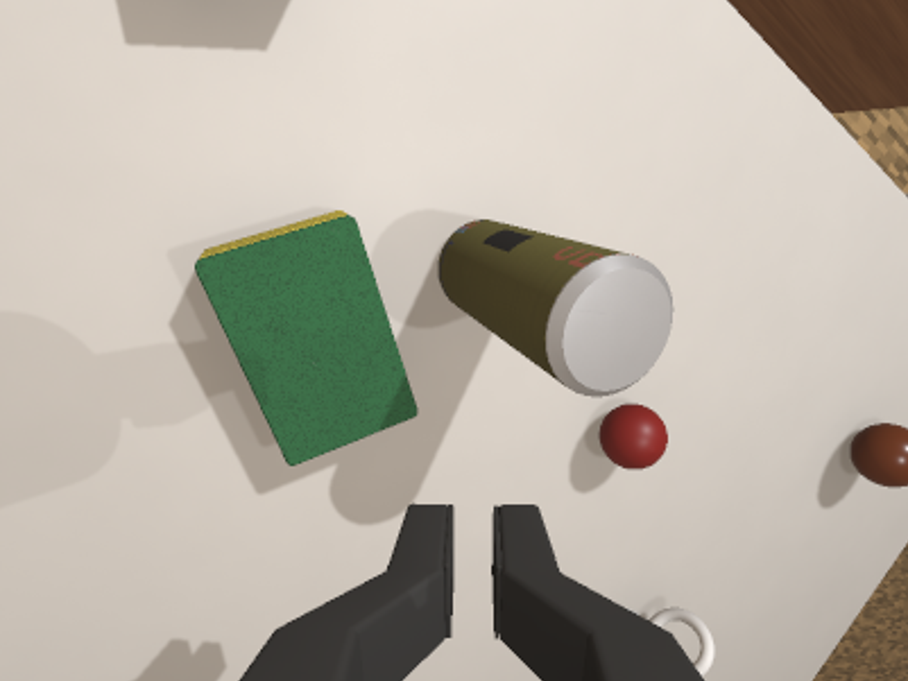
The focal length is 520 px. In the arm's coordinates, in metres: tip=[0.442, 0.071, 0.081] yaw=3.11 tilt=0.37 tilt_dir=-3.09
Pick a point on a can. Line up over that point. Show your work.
Can: at (560, 302)
Going straight down, the gripper lands at: (365, 346)
Offset right in the image ~ 0.051 m
Offset up in the image ~ 0.041 m
Image right, in the arm's axes = (cos(yaw), sin(yaw)) = (cos(3.11), sin(3.11)) = (-1.000, 0.032)
Image up, in the arm's axes = (-sin(yaw), cos(yaw)) = (-0.032, -1.000)
Move = offset right * image right + offset up * image up = 0.051 * (-1.000, 0.032) + 0.041 * (-0.032, -1.000) = (-0.052, -0.039) m
Goal = tip + move = (0.442, 0.071) + (-0.052, -0.039) = (0.390, 0.032) m
Length of the move = sqrt((-0.052)**2 + (-0.039)**2) = 0.065 m
Already lined up (within 0.02 m)? 0.065 >= 0.02, so no
